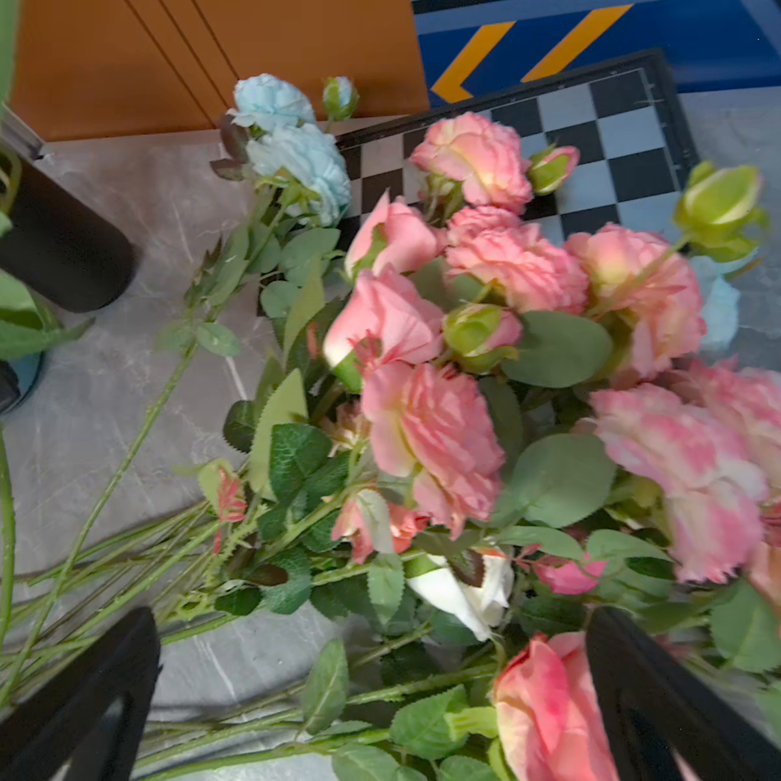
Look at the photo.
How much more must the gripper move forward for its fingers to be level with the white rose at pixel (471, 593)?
Roughly 9.0 cm
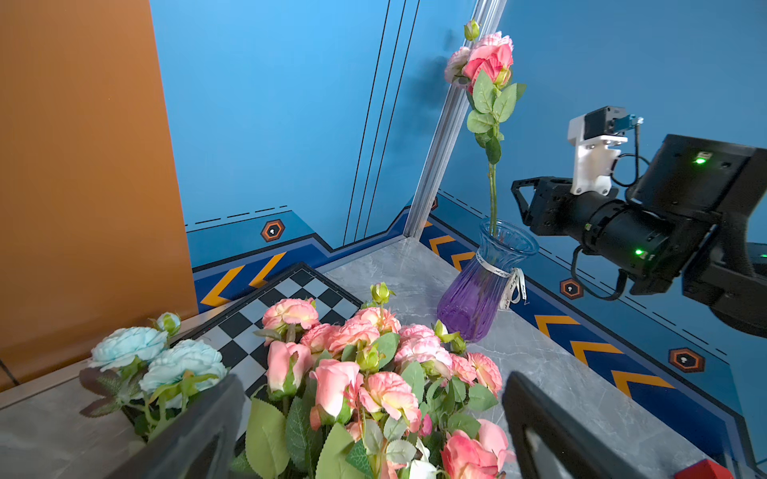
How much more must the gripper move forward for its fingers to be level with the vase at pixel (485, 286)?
Roughly 32.8 cm
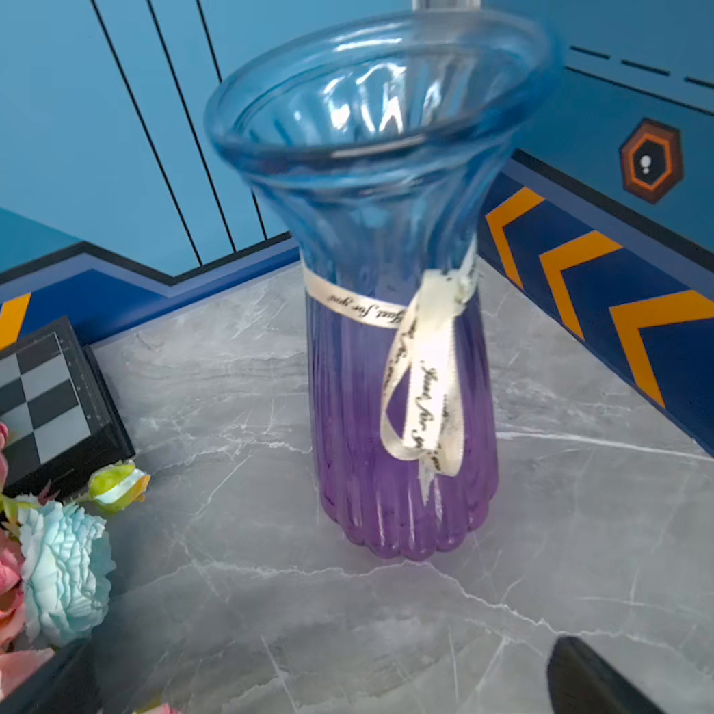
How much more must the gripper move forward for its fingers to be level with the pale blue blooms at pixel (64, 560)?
Roughly 10.3 cm
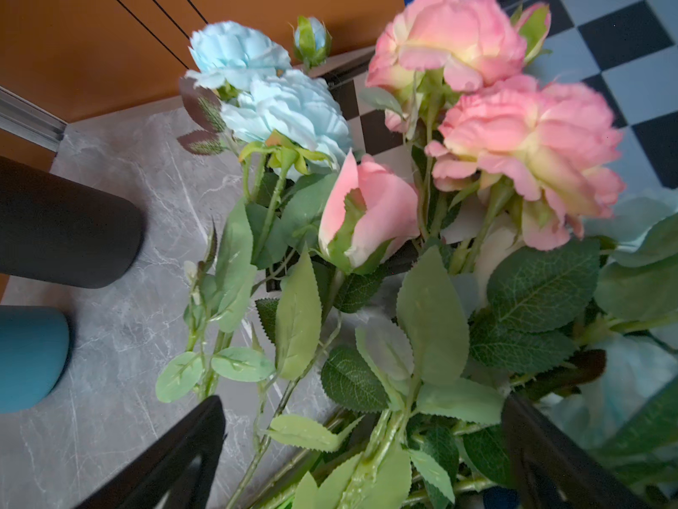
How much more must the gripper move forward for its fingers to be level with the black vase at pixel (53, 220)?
Roughly 16.5 cm
